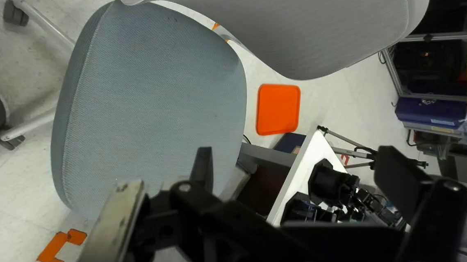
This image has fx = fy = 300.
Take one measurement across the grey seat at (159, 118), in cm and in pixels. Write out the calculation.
Physical size ≈ 43.4 cm
Edges: (59, 98), (241, 135)
Size in pixels = √((241 − 59)² + (135 − 98)²) = 186 px
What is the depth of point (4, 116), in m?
0.894
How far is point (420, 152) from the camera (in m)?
4.097
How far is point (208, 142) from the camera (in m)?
0.750
